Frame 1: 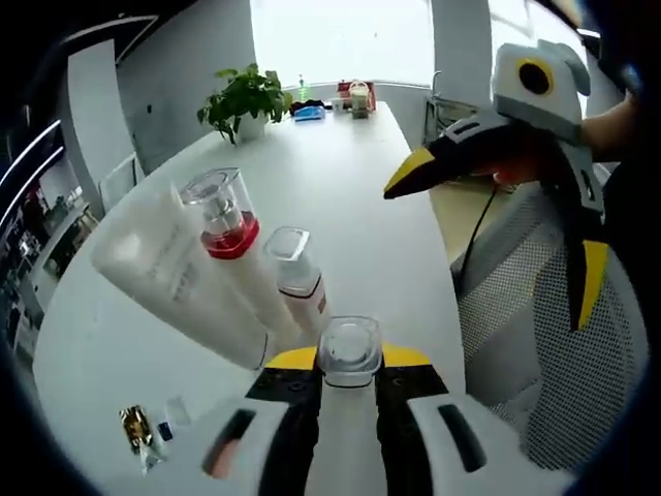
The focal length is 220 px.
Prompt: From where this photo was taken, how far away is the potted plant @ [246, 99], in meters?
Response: 0.608 m

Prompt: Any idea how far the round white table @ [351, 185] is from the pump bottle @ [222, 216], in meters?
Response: 0.335 m

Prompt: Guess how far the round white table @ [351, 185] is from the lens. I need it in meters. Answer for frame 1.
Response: 0.424 m

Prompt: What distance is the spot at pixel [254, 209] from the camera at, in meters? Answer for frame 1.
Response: 0.386 m

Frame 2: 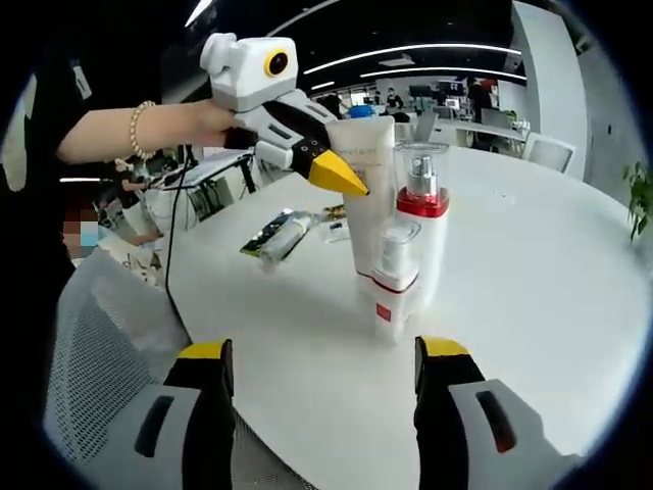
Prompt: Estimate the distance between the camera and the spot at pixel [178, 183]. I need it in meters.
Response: 0.661 m

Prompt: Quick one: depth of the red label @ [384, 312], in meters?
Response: 0.161 m

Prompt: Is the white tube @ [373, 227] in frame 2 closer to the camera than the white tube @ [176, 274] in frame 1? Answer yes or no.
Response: no

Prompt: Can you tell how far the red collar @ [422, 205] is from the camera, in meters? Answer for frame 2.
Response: 0.139 m

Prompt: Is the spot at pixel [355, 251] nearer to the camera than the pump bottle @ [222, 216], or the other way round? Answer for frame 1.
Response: the pump bottle @ [222, 216]

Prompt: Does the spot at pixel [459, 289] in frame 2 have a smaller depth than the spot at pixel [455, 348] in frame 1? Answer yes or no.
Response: no

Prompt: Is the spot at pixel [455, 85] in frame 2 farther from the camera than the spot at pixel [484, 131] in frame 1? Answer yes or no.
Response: yes

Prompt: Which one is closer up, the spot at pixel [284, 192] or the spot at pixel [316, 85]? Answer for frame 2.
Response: the spot at pixel [284, 192]

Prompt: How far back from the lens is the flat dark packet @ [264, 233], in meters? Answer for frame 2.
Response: 0.428 m

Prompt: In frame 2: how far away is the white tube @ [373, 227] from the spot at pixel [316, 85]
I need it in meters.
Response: 5.903 m

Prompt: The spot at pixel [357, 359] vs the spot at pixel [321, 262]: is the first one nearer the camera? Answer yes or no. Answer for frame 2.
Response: yes

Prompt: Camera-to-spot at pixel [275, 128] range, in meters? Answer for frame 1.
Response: 0.891 m

